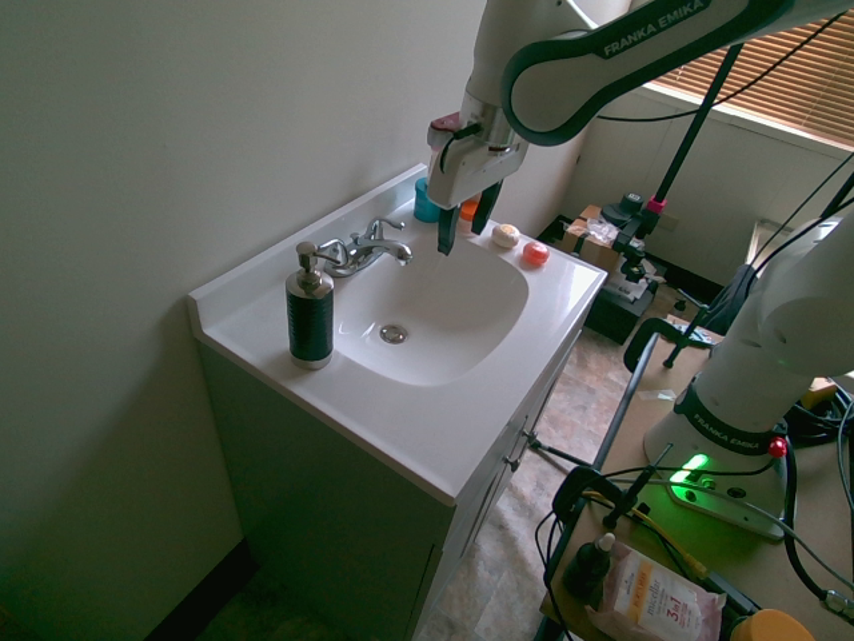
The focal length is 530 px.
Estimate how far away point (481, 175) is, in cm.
71.0
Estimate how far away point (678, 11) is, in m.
0.447
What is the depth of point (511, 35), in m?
0.584
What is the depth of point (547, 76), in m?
0.507
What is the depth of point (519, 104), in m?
0.529
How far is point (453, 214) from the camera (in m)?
0.725
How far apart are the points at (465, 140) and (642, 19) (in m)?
0.246
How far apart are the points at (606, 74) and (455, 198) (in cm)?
24.7
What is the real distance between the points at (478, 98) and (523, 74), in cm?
12.9
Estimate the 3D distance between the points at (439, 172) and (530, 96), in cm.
16.7
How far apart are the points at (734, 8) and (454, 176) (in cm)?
32.2
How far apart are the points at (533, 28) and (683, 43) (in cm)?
18.1
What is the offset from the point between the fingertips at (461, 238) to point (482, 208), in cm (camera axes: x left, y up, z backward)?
-3.3, 4.5, 0.0
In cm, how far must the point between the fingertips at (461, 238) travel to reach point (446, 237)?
5.8
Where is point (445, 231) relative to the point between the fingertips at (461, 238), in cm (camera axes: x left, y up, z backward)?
2.7, 0.1, 5.7
